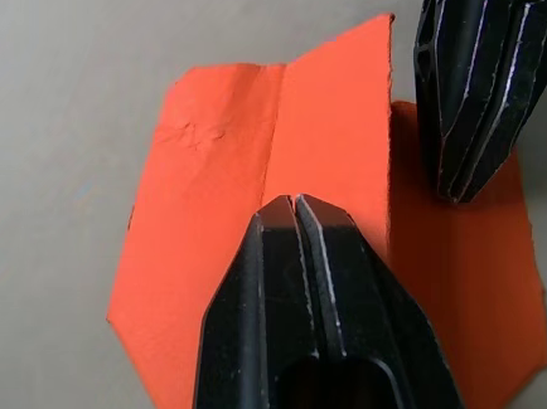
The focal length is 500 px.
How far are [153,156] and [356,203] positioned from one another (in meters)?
0.07

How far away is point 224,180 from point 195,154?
0.01 meters

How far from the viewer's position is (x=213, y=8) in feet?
0.56

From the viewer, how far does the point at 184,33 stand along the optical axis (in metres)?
0.17

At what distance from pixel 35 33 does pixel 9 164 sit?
5.4 cm

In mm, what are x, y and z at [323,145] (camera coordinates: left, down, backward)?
(-11, -13, -112)

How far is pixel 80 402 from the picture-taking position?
0.11 m

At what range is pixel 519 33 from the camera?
0.11 metres

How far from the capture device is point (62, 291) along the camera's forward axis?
4.81 inches

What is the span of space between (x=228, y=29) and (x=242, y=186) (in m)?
0.07

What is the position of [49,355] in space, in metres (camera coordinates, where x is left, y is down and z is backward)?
(0.052, 0.035, -0.115)

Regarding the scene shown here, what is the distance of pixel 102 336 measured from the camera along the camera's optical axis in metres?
0.12

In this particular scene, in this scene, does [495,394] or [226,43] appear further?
[226,43]

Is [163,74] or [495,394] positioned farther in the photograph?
[163,74]

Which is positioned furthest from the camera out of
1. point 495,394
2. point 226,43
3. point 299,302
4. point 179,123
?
point 226,43

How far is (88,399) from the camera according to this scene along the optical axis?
0.11m

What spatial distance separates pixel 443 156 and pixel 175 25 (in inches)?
3.93

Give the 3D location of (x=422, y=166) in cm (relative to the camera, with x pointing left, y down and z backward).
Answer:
(-4.1, -1.1, -13.8)

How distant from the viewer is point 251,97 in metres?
0.14

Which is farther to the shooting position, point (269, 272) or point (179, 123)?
point (179, 123)

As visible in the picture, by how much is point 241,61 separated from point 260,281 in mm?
109

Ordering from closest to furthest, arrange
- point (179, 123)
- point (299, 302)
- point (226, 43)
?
point (299, 302) → point (179, 123) → point (226, 43)

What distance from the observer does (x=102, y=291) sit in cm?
12.2
